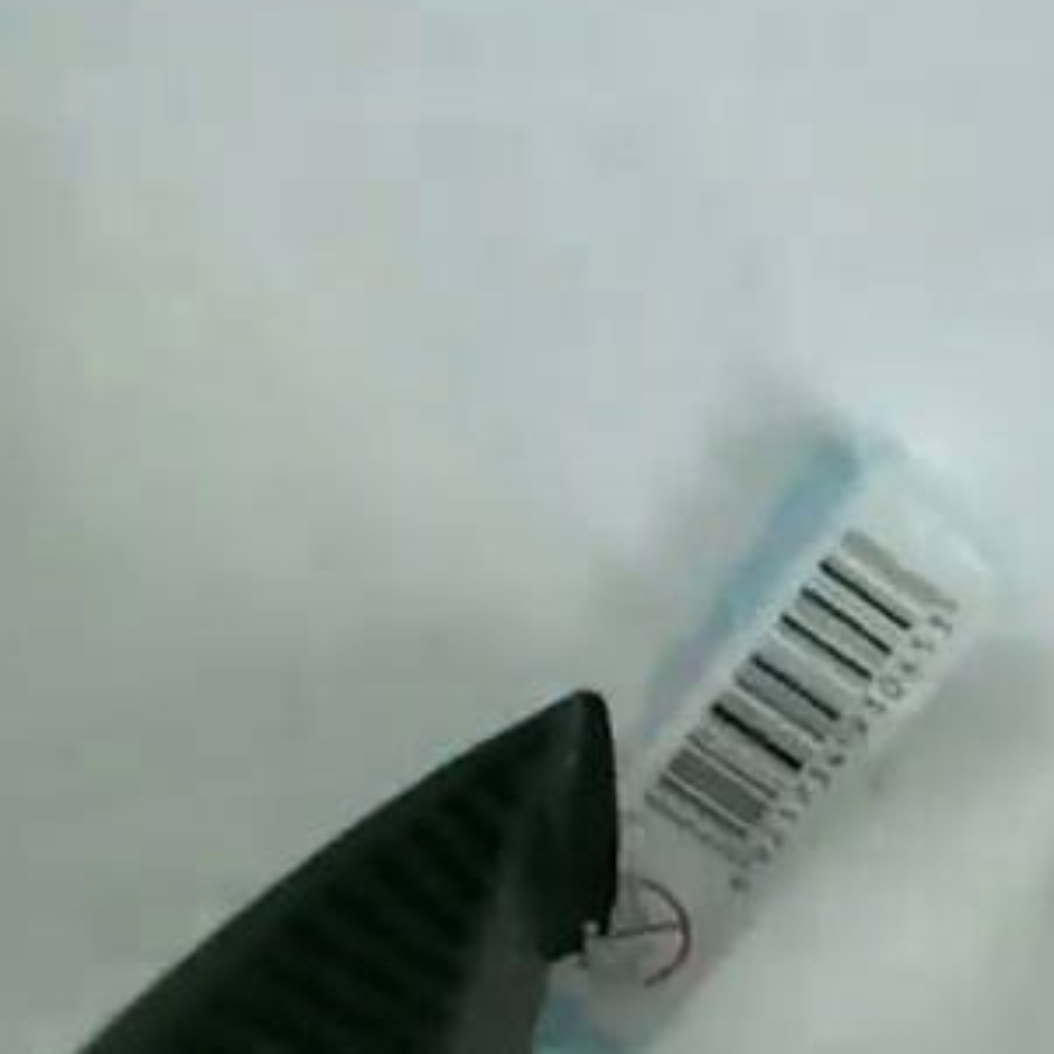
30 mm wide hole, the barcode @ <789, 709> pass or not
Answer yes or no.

Yes.

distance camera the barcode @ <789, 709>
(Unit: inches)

6.0 in.

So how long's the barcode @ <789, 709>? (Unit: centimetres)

3.4 cm.

